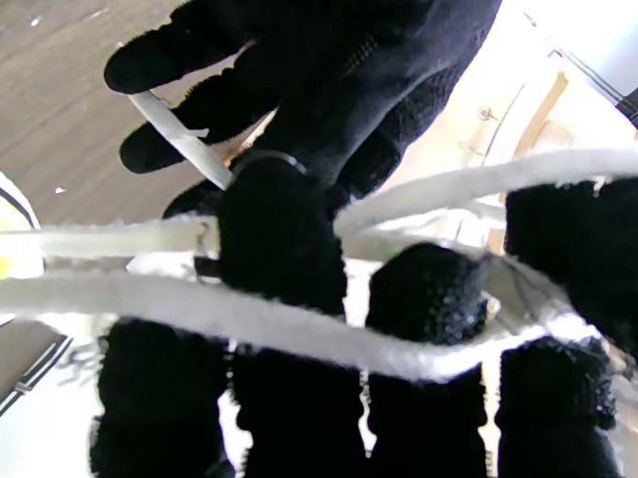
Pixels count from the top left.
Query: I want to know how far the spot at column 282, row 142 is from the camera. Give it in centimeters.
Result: about 14.2 cm
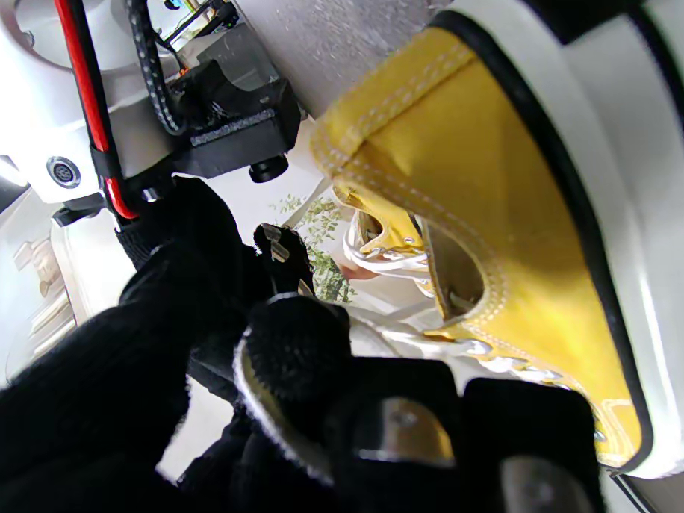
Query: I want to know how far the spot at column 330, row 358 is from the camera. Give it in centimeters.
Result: about 7.1 cm
